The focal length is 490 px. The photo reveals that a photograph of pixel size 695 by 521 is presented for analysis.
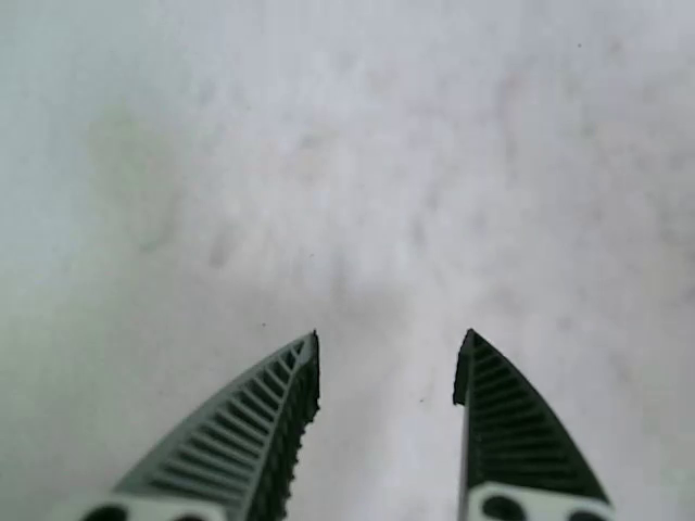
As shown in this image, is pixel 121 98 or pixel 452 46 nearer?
pixel 452 46

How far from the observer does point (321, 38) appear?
177 millimetres

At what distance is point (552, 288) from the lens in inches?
5.95

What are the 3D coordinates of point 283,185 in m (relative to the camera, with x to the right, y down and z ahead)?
(-0.022, -0.027, 0.171)

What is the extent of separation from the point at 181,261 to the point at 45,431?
0.077m

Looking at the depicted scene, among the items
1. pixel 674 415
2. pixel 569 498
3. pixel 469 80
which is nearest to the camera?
pixel 569 498

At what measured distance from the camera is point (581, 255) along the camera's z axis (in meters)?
0.151

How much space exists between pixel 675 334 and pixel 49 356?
0.679ft

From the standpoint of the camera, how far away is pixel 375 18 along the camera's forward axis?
17.4 cm

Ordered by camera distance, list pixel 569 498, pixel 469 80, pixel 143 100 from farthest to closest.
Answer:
pixel 143 100
pixel 469 80
pixel 569 498

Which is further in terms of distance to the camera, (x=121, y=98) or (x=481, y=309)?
(x=121, y=98)

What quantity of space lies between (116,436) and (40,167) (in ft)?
0.348

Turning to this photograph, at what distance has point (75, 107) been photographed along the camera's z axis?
0.627 feet

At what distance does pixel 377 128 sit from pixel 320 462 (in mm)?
112

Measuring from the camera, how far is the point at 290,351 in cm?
11.8

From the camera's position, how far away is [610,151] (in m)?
0.154

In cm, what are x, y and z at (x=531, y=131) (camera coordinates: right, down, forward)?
(5.9, -4.2, 15.9)

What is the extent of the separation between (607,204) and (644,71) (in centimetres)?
4.5

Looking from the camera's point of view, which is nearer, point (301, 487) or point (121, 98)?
point (301, 487)

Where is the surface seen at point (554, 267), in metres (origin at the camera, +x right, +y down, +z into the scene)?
(0.064, 0.002, 0.152)

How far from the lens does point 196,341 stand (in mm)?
169

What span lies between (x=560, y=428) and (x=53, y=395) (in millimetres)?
167

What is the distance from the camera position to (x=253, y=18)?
183mm
